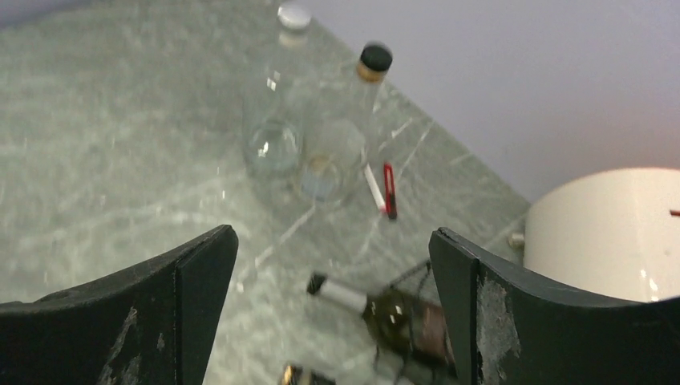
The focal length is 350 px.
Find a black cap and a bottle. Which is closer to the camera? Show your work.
Black cap: at (376, 55), depth ≈ 31.0 cm
Bottle: at (390, 310), depth ≈ 40.0 cm
Depths: 31.0 < 40.0
Closer: black cap
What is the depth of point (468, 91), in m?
0.582
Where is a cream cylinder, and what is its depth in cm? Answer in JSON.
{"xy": [603, 224], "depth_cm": 37.6}
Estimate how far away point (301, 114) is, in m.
0.416
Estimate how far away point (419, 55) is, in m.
0.600
